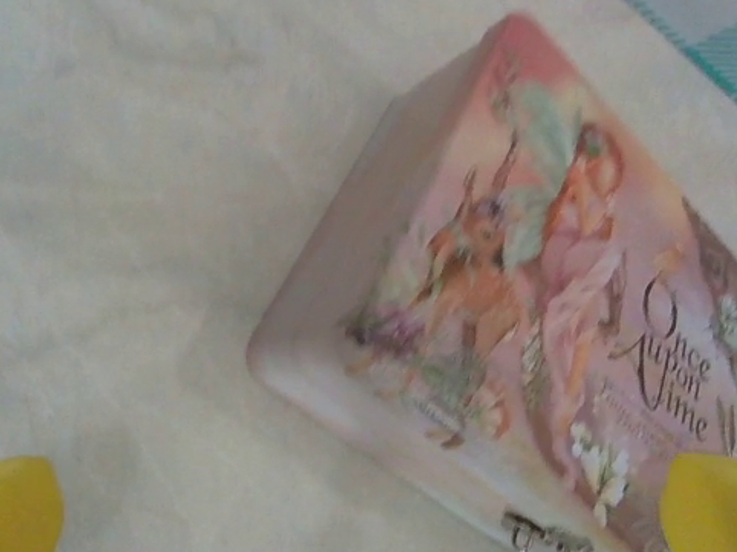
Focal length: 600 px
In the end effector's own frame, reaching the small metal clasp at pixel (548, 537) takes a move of 7.3 cm to the right, 12.3 cm down and 9.0 cm forward.
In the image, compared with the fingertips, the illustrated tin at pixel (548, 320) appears higher.
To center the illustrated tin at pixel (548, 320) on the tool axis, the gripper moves 7.1 cm to the right and 4.5 cm down.
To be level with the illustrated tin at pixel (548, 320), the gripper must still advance 12.1 cm.
